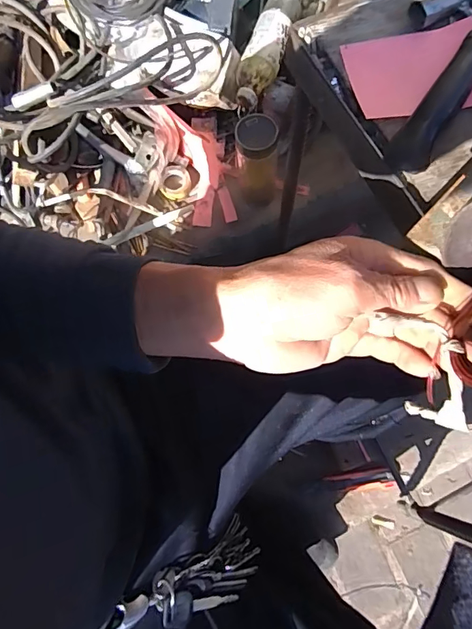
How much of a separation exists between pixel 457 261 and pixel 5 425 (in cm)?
30.8

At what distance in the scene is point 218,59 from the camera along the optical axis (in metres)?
0.668

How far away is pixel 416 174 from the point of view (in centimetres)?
32.7

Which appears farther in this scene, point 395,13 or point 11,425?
point 395,13

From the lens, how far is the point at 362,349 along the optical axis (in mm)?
295

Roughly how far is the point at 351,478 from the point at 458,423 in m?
0.659

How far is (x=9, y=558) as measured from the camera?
0.274 m

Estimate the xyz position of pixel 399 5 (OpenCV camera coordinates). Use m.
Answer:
(0.151, -0.285, 0.368)

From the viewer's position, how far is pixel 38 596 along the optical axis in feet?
0.947

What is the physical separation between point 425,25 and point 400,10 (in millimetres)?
33

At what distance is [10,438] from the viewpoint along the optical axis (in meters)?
0.303

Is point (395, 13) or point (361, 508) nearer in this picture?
point (395, 13)

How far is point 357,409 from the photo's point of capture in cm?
49.1

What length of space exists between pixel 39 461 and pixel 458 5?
50.1 centimetres

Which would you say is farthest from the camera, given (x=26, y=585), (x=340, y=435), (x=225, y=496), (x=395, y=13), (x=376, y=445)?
(x=376, y=445)

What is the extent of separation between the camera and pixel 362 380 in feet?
1.546

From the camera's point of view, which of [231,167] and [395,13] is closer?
[395,13]

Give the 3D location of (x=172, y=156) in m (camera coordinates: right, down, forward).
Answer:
(-0.113, -0.288, 0.767)

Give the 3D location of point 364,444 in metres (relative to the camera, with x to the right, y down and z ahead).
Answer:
(0.235, 0.230, 0.808)

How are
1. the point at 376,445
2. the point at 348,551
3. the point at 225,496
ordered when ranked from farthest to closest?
the point at 348,551
the point at 376,445
the point at 225,496

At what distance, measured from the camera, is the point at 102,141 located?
74.1cm

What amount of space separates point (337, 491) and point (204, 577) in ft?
1.488

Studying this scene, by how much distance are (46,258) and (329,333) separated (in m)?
0.196
